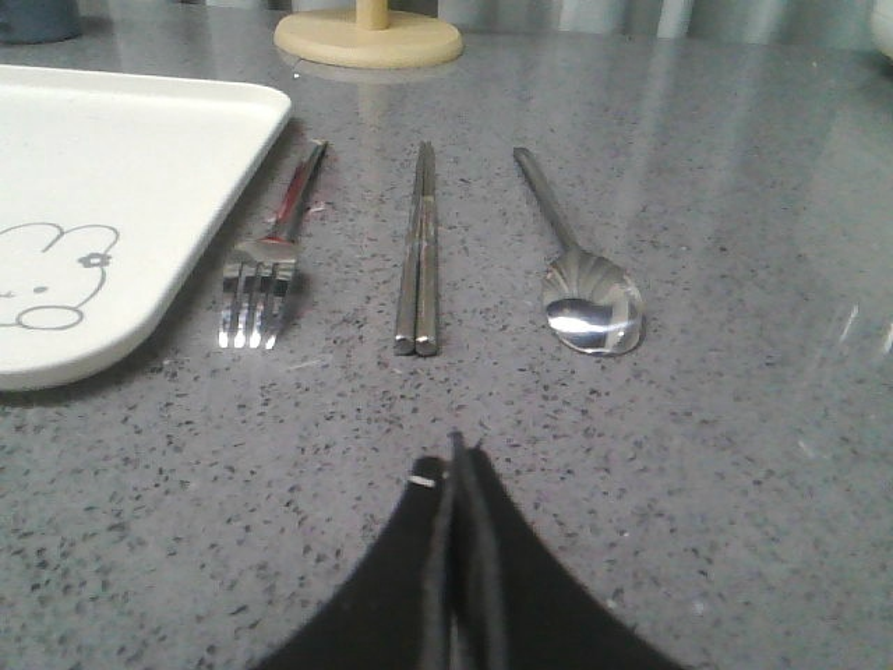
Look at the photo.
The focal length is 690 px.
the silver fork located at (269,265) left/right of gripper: left
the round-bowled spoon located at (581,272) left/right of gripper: right
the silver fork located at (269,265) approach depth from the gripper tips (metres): 0.14
